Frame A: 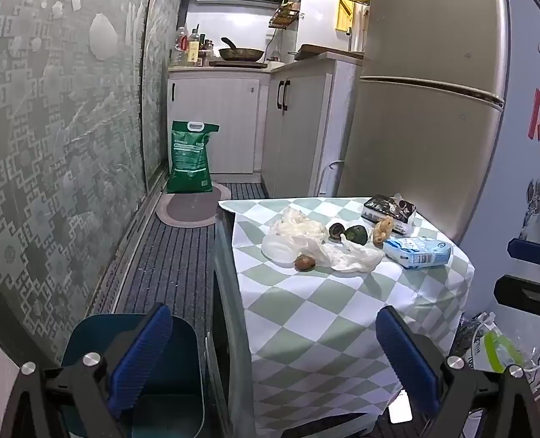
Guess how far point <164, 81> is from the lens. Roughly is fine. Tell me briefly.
Maybe 1337 millimetres.
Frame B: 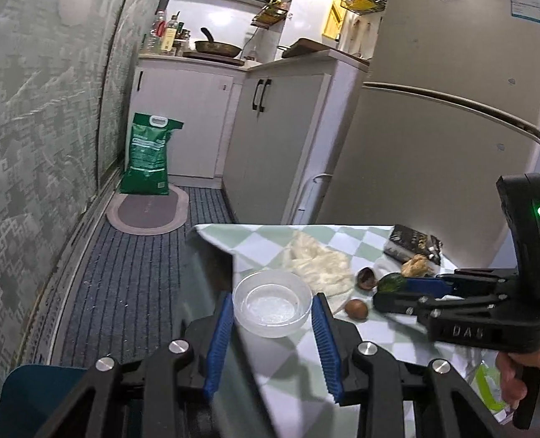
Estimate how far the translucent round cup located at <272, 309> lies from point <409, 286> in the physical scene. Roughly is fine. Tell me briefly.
About 150 millimetres, straight-line.
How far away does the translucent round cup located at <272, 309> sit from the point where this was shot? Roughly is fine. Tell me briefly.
119 millimetres from the camera.
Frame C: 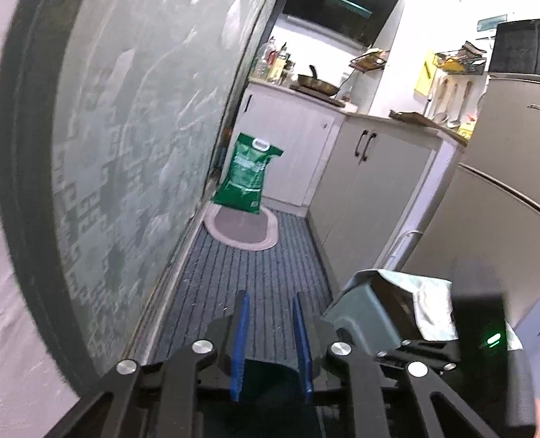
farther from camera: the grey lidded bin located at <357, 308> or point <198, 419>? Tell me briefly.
Looks like the grey lidded bin located at <357, 308>.
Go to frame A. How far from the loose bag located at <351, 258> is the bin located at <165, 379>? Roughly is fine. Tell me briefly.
Best guess: 467 millimetres.
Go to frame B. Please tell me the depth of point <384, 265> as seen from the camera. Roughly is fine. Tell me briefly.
Maybe 252 millimetres.
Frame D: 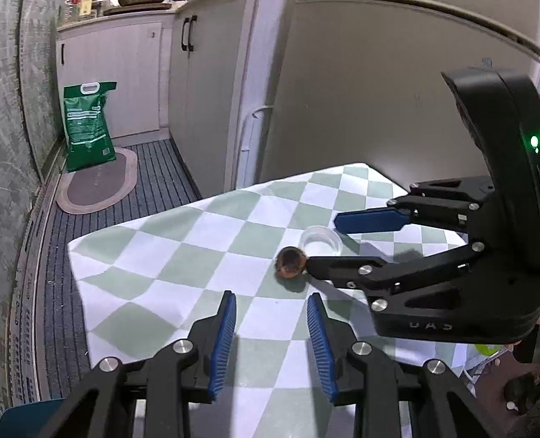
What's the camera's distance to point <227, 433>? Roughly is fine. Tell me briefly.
Looks like 80 millimetres.
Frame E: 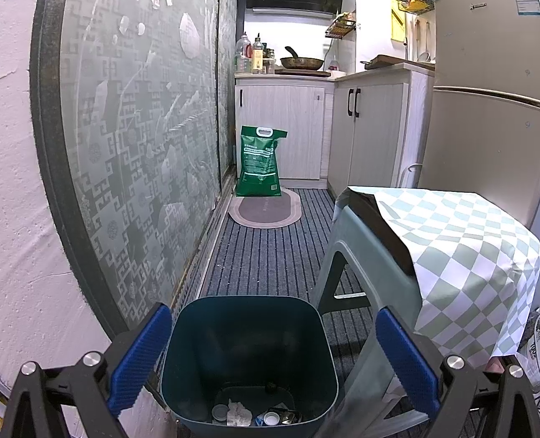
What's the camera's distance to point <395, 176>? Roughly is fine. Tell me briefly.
It's roughly 718 millimetres from the lens.
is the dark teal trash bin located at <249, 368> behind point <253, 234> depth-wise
No
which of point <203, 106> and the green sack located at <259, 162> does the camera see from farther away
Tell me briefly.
The green sack located at <259, 162> is further away.
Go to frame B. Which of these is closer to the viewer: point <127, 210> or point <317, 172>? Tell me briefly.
Pretty sure it's point <317, 172>.
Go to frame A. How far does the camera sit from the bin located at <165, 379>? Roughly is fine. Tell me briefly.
It's about 430 millimetres away.
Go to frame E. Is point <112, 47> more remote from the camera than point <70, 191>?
Yes
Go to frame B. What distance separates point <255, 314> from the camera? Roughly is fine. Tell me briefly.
Looks like 115 millimetres.
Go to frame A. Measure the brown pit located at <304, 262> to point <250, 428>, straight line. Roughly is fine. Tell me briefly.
I'd say 219 millimetres.
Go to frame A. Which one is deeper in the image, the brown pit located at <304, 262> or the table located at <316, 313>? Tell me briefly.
The brown pit sits farther back.
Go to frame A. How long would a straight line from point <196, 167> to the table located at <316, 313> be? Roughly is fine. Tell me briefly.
About 1329 millimetres.
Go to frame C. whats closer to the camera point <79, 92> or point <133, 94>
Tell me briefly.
Should be point <79, 92>.
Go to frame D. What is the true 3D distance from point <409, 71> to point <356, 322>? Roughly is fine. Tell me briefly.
Approximately 261 millimetres.
